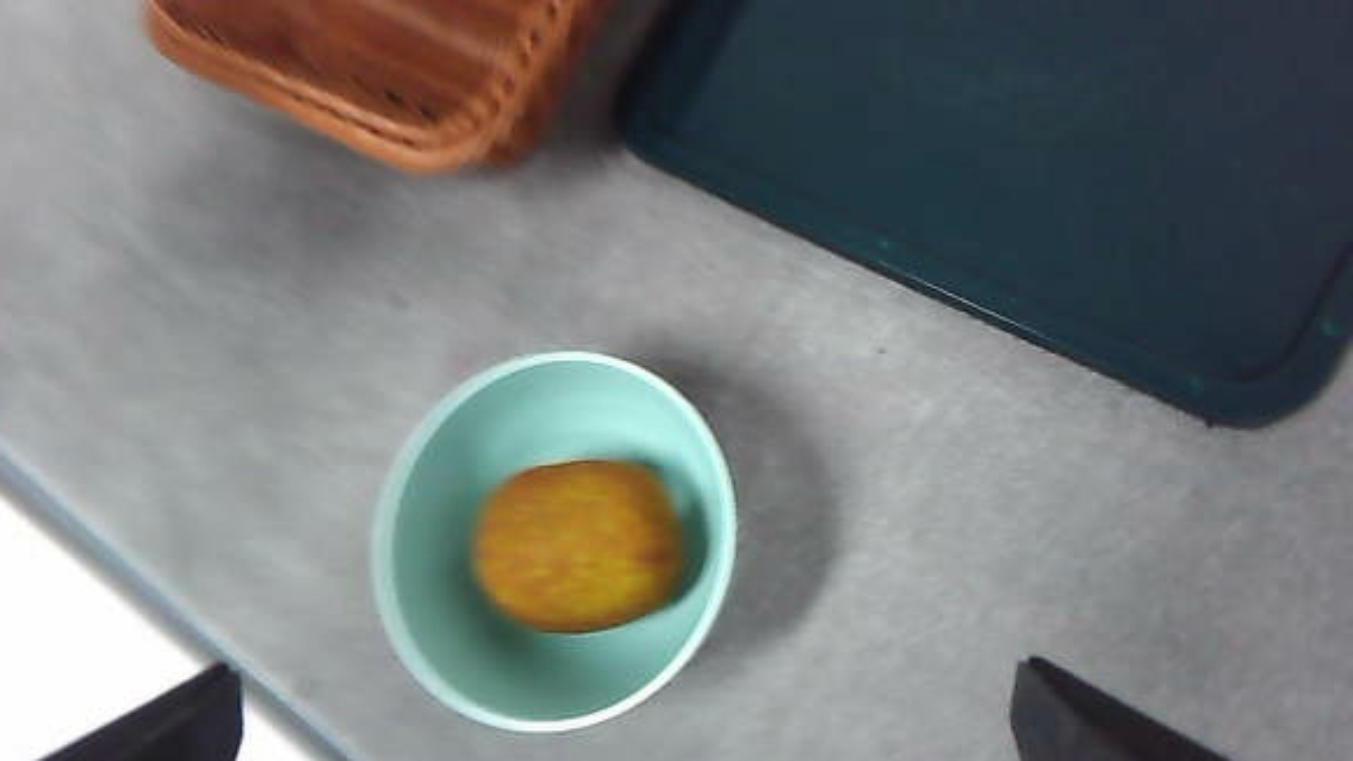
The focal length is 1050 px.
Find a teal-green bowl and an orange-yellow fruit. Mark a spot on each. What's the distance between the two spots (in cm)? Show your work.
Teal-green bowl: pixel (422, 587), depth ≈ 34.1 cm
Orange-yellow fruit: pixel (576, 545), depth ≈ 33.7 cm
Difference across the image ≈ 5.2 cm
Depth difference = 34.1 - 33.7 = 0.4 cm
Straight-line distance = √(difference across the image² + depth difference²) = √(5.2² + 0.4²) = 5.2 cm
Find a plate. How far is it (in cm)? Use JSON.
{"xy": [1004, 122], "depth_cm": 36.7}
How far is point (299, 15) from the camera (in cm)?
47.0
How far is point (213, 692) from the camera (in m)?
0.12
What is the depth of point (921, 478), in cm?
35.1
